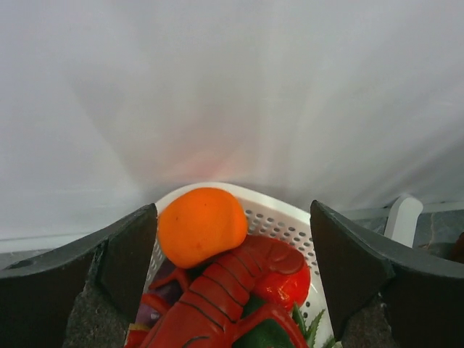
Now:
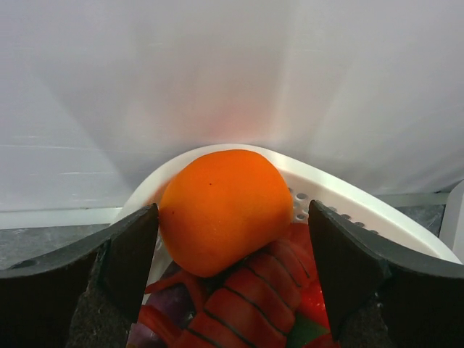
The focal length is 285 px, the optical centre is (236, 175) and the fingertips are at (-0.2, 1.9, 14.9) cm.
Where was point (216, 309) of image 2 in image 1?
[197, 289]
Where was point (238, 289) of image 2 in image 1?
[211, 277]
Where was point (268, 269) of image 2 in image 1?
[231, 264]
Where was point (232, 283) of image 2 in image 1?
[207, 272]
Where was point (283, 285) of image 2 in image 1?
[242, 275]
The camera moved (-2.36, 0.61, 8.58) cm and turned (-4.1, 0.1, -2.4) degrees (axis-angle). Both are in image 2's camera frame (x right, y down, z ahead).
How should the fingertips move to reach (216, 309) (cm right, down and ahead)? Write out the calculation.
In image 1: (197, 289)
Lens distortion: small
With the camera's turn undone = (197, 289) rotated by (4.1, -0.1, 2.4) degrees = (193, 264)
Disparity in y = 264 - 309 = -45 px
Pixels from centre = 264 - 175 = 89 px
Depth = (focal length * move down - pixels from centre * move ahead) / disparity = (285 * 0.61 - 89 * 8.58) / (-45) = (173.85 - 763.62) / (-45) = -589.77 / (-45) = 13.1 cm
Right of the camera = (x - centre x) * depth / focal length = (216 - 236) * 13.1 / 285 = -0.9 cm
Down from the camera = (y - centre y) * depth / focal length = (309 - 175) * 13.1 / 285 = 6.2 cm
Offset = (right, down, depth) - fingertips = (-0.9, 6.2, 13.1) - (-0.2, 1.9, 14.9) = (-0.7, 4.3, -1.8) cm
Between the fingers? maybe
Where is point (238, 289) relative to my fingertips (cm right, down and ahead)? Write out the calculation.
In image 1: (211, 277)
Lens distortion: small
With the camera's turn undone = (211, 277) rotated by (4.1, -0.1, 2.4) degrees = (207, 253)
Disparity in y = 253 - 289 = -36 px
Pixels from centre = 253 - 175 = 78 px
Depth = (focal length * move down - pixels from centre * move ahead) / disparity = (285 * 0.61 - 78 * 8.58) / (-36) = (173.85 - 669.24) / (-36) = -495.39 / (-36) = 13.8 cm
Right of the camera = (x - centre x) * depth / focal length = (238 - 236) * 13.8 / 285 = 0.1 cm
Down from the camera = (y - centre y) * depth / focal length = (289 - 175) * 13.8 / 285 = 5.5 cm
Offset = (right, down, depth) - fingertips = (0.1, 5.5, 13.8) - (-0.2, 1.9, 14.9) = (0.3, 3.6, -1.1) cm
Between the fingers? maybe
